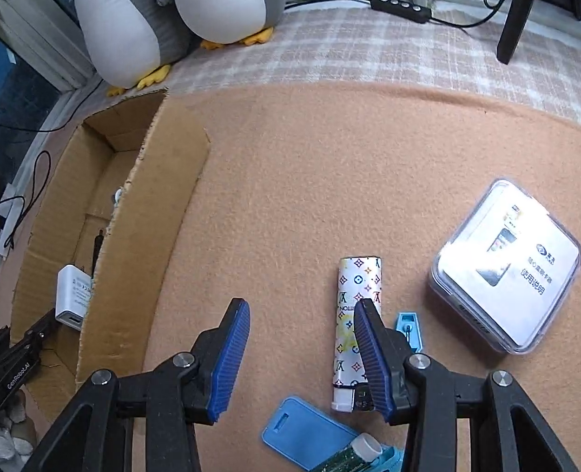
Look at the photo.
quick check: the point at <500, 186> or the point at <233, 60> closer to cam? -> The point at <500, 186>.
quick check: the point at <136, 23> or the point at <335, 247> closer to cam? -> The point at <335, 247>.
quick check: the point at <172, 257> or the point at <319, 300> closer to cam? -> The point at <319, 300>.
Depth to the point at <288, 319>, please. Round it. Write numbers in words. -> Sixteen centimetres.
